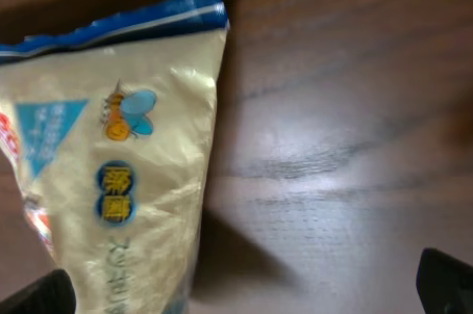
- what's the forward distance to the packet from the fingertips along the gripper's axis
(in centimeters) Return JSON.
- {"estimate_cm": 4}
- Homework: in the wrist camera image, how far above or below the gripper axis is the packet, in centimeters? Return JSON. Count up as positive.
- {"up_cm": 4}
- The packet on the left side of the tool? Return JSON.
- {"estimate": true}
